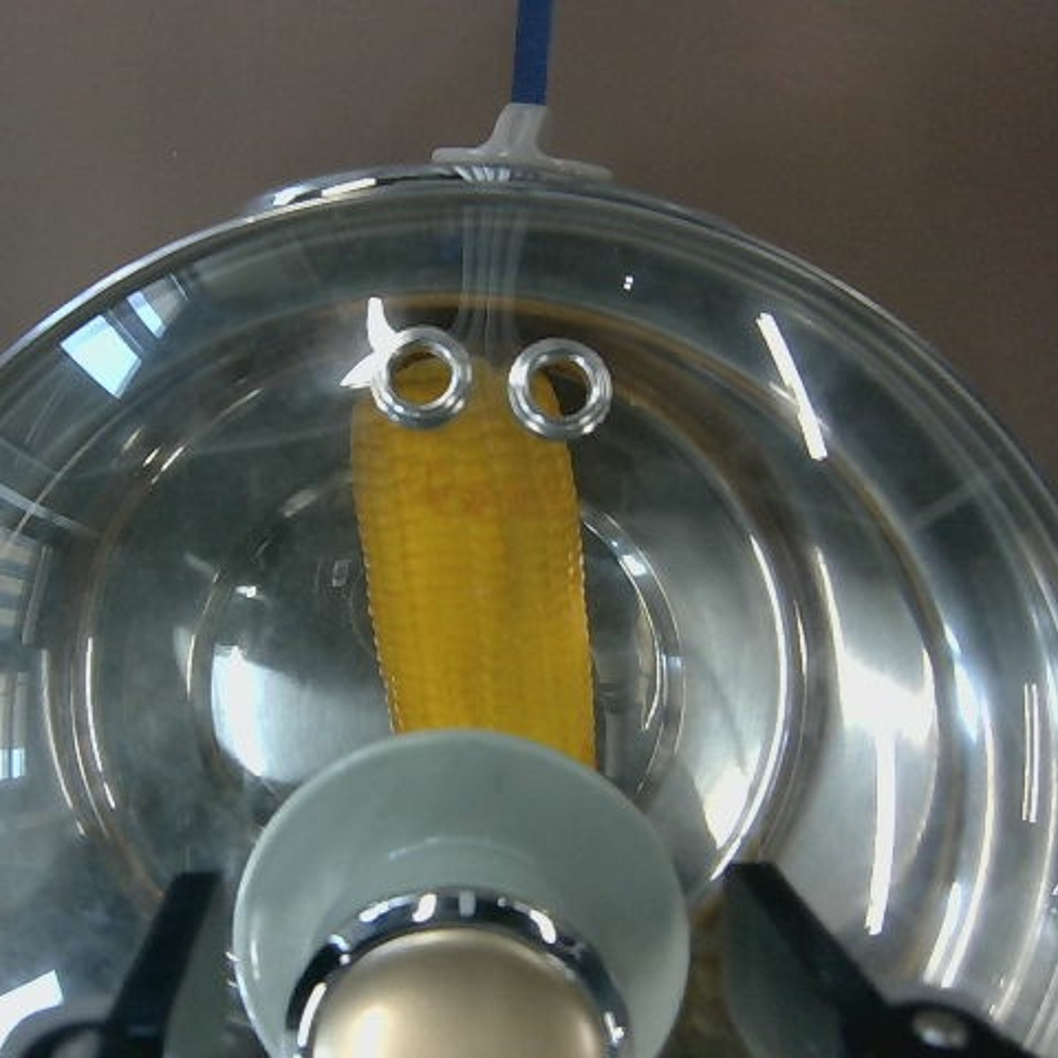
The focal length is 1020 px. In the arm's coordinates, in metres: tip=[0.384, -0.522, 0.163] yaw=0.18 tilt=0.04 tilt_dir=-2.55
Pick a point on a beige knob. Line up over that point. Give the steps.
Beige knob: at (457, 995)
Spot straight below the gripper: (470, 905)
Offset right in the image ≈ -0.003 m
Offset up in the image ≈ 0.004 m
Image right, in the arm's axes = (cos(yaw), sin(yaw)) = (cos(0.18), sin(0.18)) = (0.984, 0.179)
Image up, in the arm's axes = (-sin(yaw), cos(yaw)) = (-0.179, 0.984)
Move = offset right · image right + offset up · image up = -0.003 · (0.984, 0.179) + 0.004 · (-0.179, 0.984) = (-0.004, 0.003) m
Goal = tip + move = (0.384, -0.522) + (-0.004, 0.003) = (0.380, -0.519) m
Length of the move = √((-0.004)² + 0.003²) = 0.005 m
Lined up before the move (within 0.02 m)? 0.005 < 0.02, so yes
